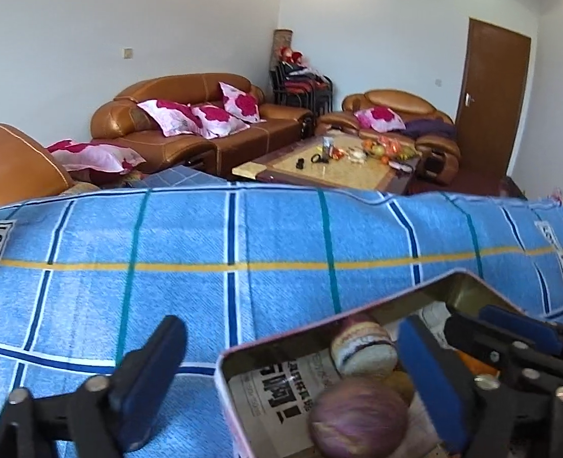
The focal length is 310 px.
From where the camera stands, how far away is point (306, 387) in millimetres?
169

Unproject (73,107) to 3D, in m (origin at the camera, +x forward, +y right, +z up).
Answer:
(1.765, -1.531, 0.893)

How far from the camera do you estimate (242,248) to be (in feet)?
0.788

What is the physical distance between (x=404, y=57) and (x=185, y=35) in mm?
2645

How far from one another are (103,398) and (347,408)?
0.328 ft

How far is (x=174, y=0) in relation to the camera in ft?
7.119

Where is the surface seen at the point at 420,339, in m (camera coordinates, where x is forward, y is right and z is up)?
(0.092, 0.047, -0.037)

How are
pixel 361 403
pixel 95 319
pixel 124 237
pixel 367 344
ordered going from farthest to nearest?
pixel 124 237
pixel 95 319
pixel 367 344
pixel 361 403

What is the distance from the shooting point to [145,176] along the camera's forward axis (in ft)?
4.339

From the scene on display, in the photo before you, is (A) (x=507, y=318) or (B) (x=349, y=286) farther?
(B) (x=349, y=286)

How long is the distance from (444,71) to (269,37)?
2.381 meters

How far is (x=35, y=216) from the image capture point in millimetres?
226

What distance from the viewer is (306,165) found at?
156.8 cm

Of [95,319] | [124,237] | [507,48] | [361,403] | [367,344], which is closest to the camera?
[361,403]

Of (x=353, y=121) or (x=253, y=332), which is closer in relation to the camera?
(x=253, y=332)

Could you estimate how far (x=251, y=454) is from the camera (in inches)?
3.80

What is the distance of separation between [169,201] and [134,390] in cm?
20.6

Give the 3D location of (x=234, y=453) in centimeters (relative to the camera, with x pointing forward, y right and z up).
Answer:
(13.4, -2.7, -12.0)

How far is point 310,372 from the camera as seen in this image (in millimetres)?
177

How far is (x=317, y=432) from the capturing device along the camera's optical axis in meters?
0.117

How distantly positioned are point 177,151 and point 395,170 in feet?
4.163

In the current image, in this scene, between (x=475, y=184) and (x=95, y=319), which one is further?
(x=475, y=184)

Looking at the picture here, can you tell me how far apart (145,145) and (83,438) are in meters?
1.911
